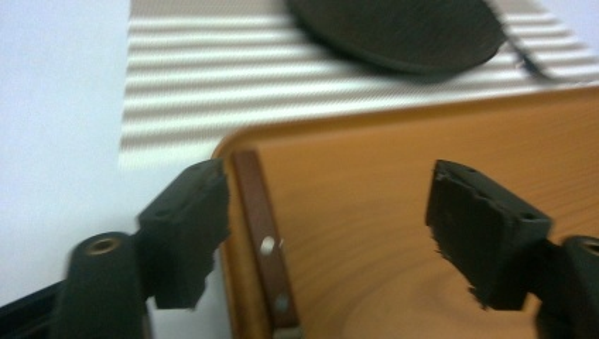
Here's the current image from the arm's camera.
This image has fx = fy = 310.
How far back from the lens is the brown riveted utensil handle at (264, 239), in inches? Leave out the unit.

6.1

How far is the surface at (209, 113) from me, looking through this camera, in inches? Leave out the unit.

8.2

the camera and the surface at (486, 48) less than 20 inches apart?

yes

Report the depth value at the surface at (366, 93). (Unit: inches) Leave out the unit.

9.4

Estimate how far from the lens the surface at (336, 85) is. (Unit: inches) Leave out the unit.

9.4

